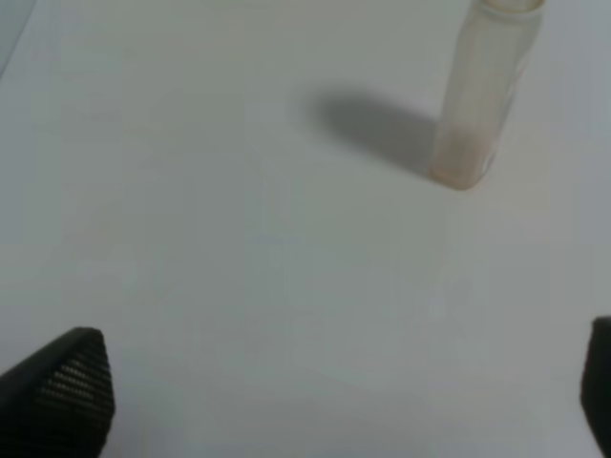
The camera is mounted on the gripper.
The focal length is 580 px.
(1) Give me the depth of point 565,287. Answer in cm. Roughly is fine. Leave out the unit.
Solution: 35
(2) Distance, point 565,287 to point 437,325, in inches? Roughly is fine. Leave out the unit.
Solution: 3
